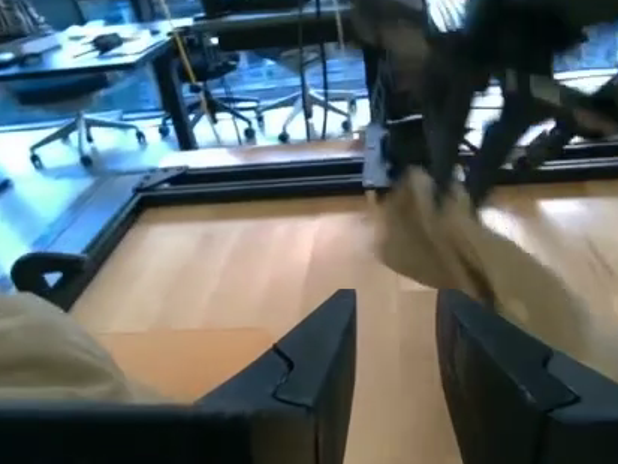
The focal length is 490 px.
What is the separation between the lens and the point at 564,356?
68 millimetres

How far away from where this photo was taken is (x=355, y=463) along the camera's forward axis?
13.02 inches

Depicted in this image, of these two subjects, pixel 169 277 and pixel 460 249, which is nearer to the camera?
pixel 460 249

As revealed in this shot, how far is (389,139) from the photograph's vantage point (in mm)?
599

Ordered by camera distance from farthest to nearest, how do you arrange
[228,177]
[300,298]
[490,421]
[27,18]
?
[27,18]
[228,177]
[300,298]
[490,421]

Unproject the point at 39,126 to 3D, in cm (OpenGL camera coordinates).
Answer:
(-193.1, 76.3, -366.0)

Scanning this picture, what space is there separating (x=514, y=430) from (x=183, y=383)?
0.350 meters

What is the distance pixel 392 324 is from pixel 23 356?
0.276 m

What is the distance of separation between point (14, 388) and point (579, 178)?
23.36 inches

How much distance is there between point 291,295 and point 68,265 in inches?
9.74

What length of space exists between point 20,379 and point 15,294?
5.8 centimetres

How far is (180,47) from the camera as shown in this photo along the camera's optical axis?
2.099 m

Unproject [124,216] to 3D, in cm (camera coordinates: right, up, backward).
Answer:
(-23.1, 2.0, -63.7)

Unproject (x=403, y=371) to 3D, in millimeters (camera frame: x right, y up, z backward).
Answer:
(77, -113, -386)

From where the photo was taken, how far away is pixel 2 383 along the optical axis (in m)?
0.273

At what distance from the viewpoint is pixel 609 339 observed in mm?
374

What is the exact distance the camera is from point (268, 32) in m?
0.947

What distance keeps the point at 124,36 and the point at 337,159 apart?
1742mm

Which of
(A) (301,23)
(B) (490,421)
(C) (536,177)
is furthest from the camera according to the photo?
(A) (301,23)

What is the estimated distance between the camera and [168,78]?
7.100 ft

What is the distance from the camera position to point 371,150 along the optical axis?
0.674 metres

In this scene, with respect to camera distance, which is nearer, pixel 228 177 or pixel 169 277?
pixel 169 277
